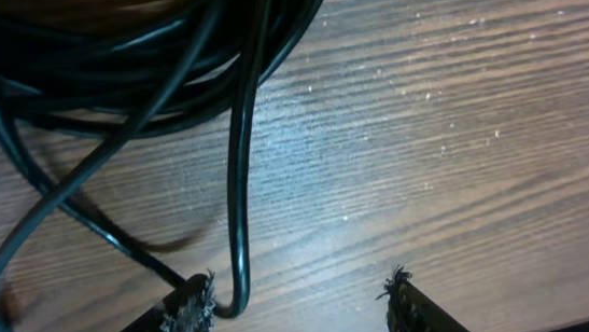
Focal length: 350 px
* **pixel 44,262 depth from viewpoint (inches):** 5.4
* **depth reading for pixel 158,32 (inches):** 3.4
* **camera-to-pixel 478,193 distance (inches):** 6.1
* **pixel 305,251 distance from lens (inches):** 6.3
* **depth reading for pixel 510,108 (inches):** 5.0
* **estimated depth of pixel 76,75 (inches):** 3.5
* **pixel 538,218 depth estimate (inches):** 6.9
